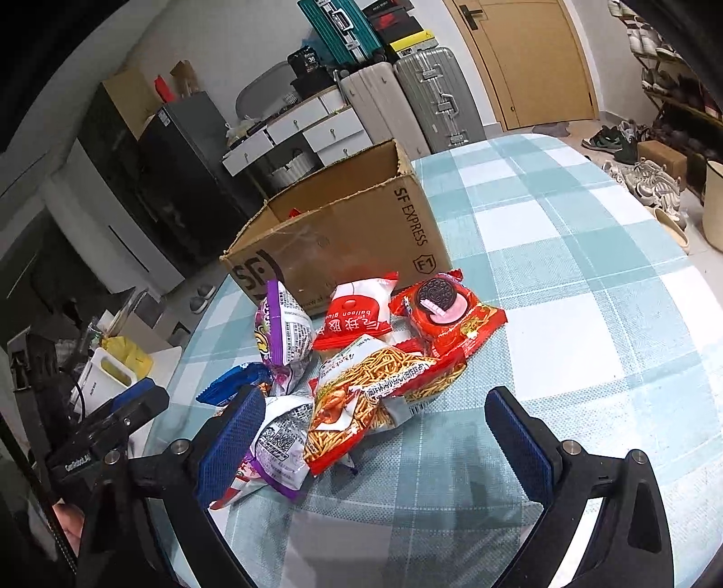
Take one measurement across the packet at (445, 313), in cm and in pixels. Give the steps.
Actual span: about 5.0 cm
Edge pixels: (421, 336), (470, 290)
Apparent span = sqrt((470 - 421)^2 + (336 - 290)^2) = 67 px
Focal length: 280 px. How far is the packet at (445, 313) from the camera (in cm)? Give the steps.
Distance = focal length * actual span / apparent span = 280 * 5.0 / 67 = 20.9 cm
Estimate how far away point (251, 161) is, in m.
1.661
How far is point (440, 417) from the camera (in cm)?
17.5
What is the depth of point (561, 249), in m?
0.217
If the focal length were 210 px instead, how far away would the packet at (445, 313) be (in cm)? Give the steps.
Distance = focal length * actual span / apparent span = 210 * 5.0 / 67 = 15.7 cm
